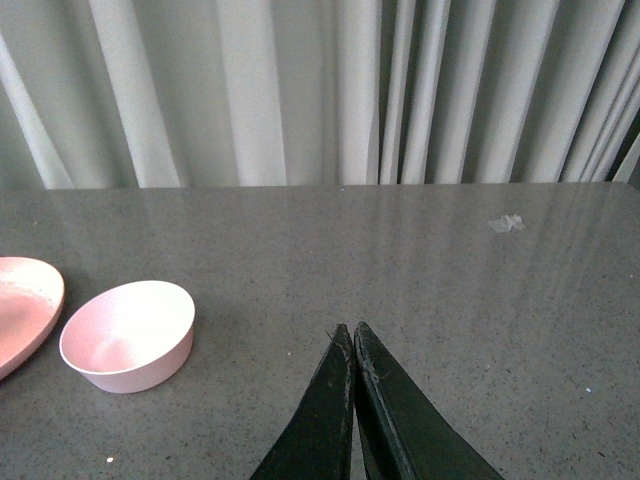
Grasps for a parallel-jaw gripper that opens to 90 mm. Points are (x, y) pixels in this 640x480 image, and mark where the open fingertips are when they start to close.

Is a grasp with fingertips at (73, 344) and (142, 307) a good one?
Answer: No

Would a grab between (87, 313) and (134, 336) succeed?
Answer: Yes

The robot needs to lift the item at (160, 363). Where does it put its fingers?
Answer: [[48, 384], [111, 358]]

